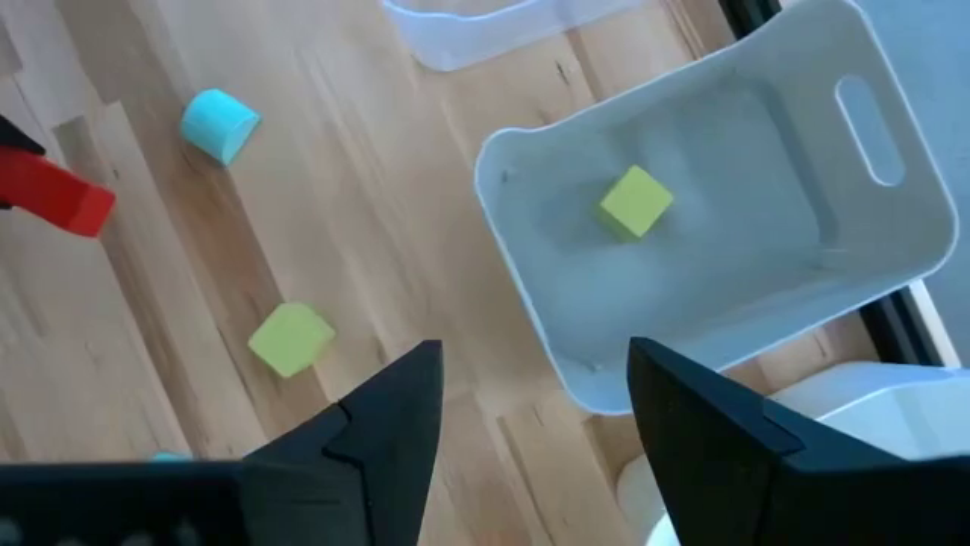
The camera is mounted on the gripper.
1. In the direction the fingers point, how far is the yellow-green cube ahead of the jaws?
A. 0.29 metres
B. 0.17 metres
B.
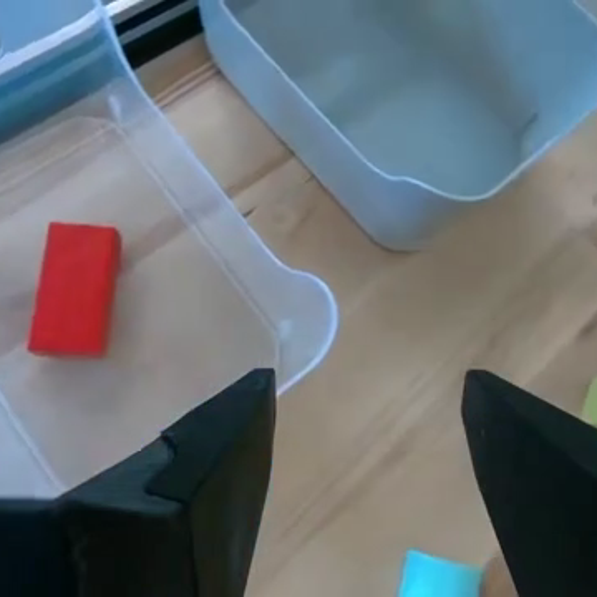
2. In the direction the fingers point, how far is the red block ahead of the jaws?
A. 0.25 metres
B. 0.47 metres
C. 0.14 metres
C.
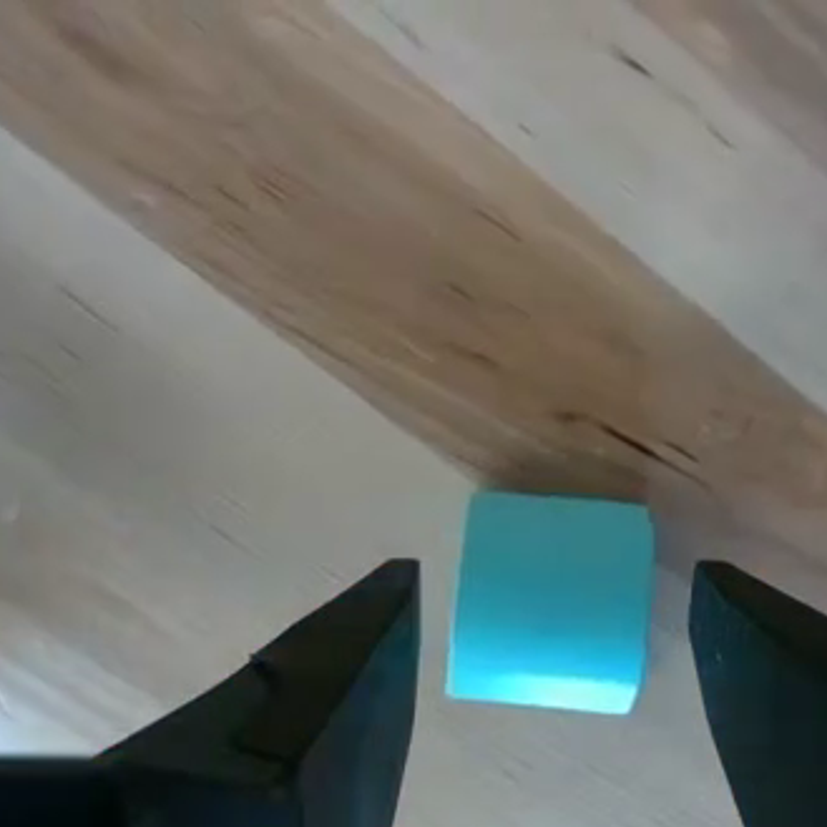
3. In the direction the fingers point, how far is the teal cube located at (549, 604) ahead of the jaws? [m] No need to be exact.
0.01 metres
